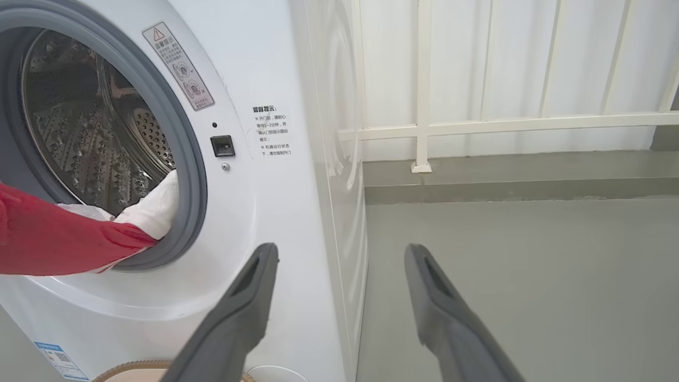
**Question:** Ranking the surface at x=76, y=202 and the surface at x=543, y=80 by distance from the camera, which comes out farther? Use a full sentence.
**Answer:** Of the surface at x=76, y=202 and the surface at x=543, y=80, the one farther from the camera is the surface at x=543, y=80.

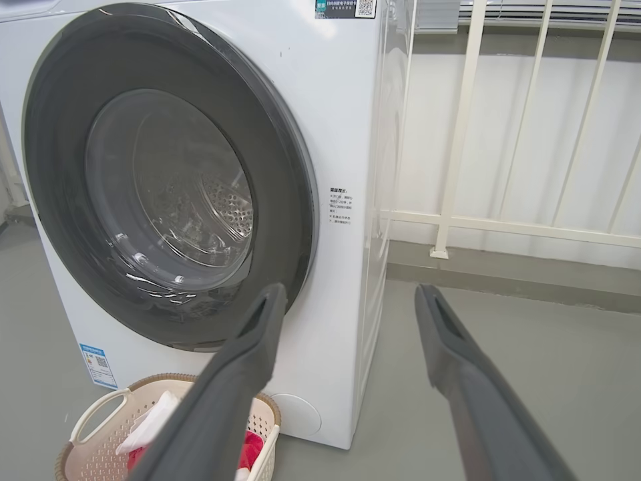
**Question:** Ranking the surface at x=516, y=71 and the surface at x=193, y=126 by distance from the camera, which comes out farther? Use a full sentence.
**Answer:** Of the surface at x=516, y=71 and the surface at x=193, y=126, the one farther from the camera is the surface at x=516, y=71.

